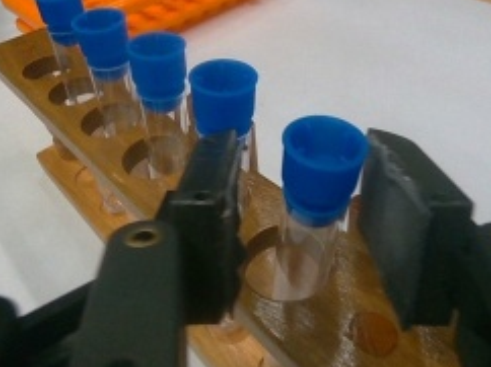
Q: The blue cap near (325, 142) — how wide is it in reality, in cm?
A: 1.3 cm
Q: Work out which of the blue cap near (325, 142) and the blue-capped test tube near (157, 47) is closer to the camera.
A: The blue cap
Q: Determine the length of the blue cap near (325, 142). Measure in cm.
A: 1.9 cm
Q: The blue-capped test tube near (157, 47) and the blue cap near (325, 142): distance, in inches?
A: 2.7 in
